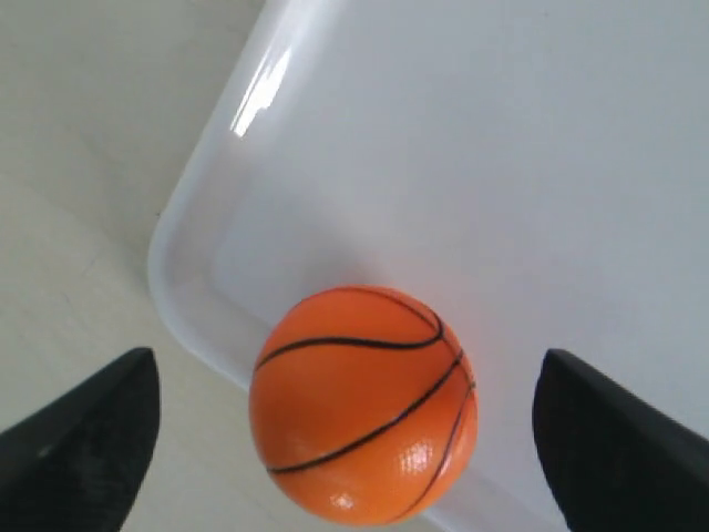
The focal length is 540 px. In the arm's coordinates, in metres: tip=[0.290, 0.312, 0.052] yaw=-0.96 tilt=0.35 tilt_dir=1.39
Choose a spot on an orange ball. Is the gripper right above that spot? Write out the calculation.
Orange ball: pixel (362, 398)
Going straight down, the gripper lands at: (350, 388)
Offset right in the picture ≈ 0.004 m
Offset up in the picture ≈ 0.000 m
Picture right, in the arm's axes = (cos(yaw), sin(yaw)) = (cos(-0.96), sin(-0.96)) = (0.574, -0.819)
Picture up, in the arm's axes = (-sin(yaw), cos(yaw)) = (0.819, 0.574)
Move = offset right · picture right + offset up · picture up = 0.004 · (0.574, -0.819) + 0.000 · (0.819, 0.574) = (0.002, -0.003) m
Target = tip + move = (0.290, 0.312) + (0.002, -0.003) = (0.292, 0.309) m
Length of the move = √(0.002² + (-0.003)²) = 0.004 m
Lined up (within 0.02 m)? 0.004 < 0.02, so yes
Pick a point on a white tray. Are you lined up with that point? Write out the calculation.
White tray: pixel (495, 160)
Going straight down, the gripper lands at: (350, 388)
Offset right in the picture ≈ 0.029 m
Offset up in the picture ≈ 0.053 m
Picture right, in the arm's axes = (cos(yaw), sin(yaw)) = (cos(-0.96), sin(-0.96)) = (0.574, -0.819)
Picture up, in the arm's axes = (-sin(yaw), cos(yaw)) = (0.819, 0.574)
Move = offset right · picture right + offset up · picture up = 0.029 · (0.574, -0.819) + 0.053 · (0.819, 0.574) = (0.060, 0.007) m
Target = tip + move = (0.290, 0.312) + (0.060, 0.007) = (0.350, 0.319) m
Length of the move = √(0.060² + 0.007²) = 0.060 m
Lined up (within 0.02 m)? 0.060 ≥ 0.02, so no
